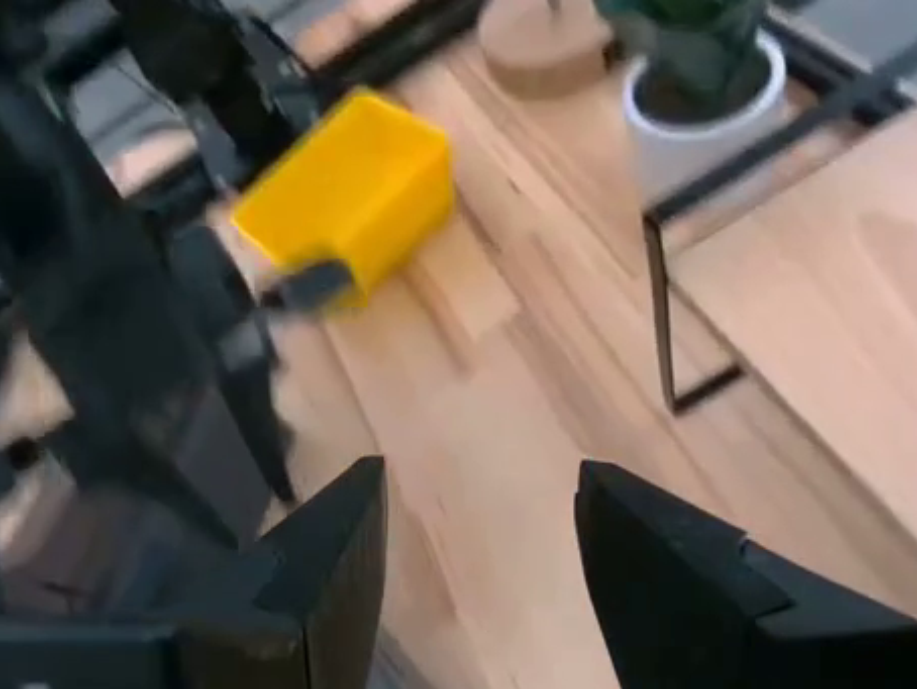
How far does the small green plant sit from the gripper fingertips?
Around 323 mm
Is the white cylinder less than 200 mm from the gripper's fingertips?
No
